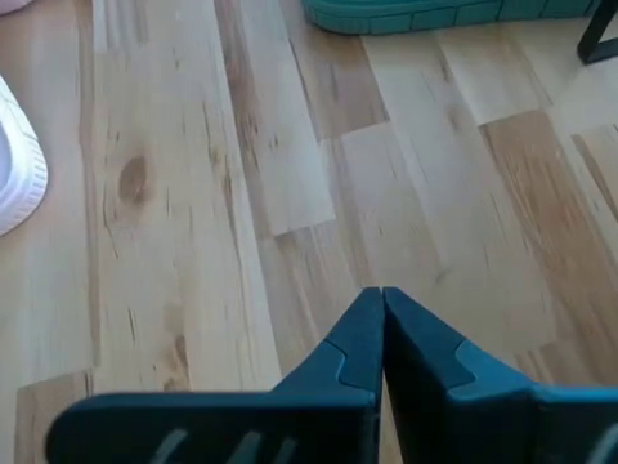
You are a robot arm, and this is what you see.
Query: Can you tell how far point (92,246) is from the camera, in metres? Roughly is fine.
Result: about 0.24 metres
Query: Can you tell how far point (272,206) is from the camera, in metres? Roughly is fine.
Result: about 0.23 metres
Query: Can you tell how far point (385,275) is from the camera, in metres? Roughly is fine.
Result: about 0.20 metres
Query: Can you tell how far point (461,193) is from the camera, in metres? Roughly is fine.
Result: about 0.21 metres
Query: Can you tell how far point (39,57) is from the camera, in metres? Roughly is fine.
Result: about 0.31 metres
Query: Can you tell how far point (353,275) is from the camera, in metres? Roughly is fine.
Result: about 0.21 metres
